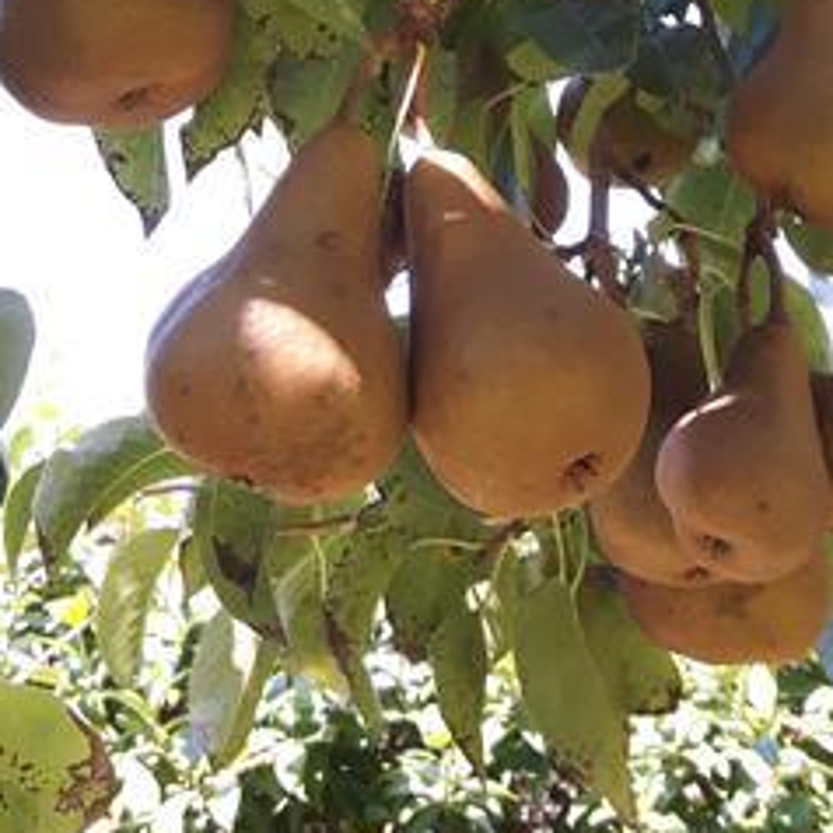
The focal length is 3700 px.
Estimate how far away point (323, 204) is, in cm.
101.9
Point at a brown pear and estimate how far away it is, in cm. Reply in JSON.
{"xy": [292, 337], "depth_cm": 96.2}
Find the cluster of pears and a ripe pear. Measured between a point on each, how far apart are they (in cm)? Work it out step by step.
Cluster of pears: at (351, 369), depth ≈ 96.0 cm
Ripe pear: at (512, 355), depth ≈ 95.5 cm
Difference across the image ≈ 4.2 cm
Depth difference = 96.0 − 95.5 = 0.5 cm
Distance = √(difference across the image² + depth difference²) = √(4.2² + 0.5²) = 4.2 cm
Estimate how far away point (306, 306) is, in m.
0.975
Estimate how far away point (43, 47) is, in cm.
103.0
